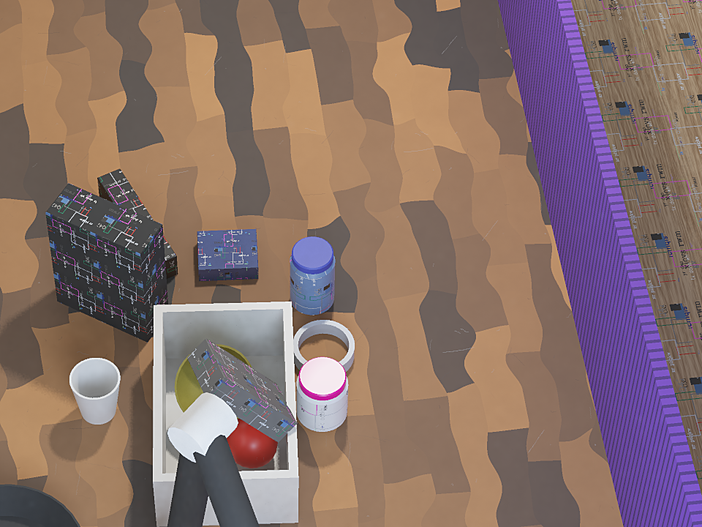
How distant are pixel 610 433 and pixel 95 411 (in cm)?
74.0

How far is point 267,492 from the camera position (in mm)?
3292

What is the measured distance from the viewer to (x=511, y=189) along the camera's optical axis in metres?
3.73

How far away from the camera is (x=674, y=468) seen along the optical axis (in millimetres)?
3013

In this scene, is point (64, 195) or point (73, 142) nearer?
point (64, 195)

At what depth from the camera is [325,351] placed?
11.613 feet

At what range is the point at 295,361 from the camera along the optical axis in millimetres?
3520

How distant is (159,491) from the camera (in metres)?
3.28

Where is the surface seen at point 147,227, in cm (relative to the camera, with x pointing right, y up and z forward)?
(-29.2, 5.2, 339.9)

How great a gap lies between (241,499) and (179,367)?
2.276 feet

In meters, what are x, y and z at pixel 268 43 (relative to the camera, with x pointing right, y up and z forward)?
(-0.136, 0.362, 3.912)

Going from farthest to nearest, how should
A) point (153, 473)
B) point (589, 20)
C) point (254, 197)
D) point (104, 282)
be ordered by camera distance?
point (589, 20) > point (254, 197) > point (104, 282) > point (153, 473)

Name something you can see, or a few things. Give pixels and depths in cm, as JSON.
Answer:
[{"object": "cup", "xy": [96, 389], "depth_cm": 347.0}]

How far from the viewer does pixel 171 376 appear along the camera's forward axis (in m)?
3.50

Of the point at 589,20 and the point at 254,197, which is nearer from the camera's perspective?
the point at 254,197

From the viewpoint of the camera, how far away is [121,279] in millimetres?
3446

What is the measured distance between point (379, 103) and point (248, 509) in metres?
1.15

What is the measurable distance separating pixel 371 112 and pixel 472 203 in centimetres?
24.3
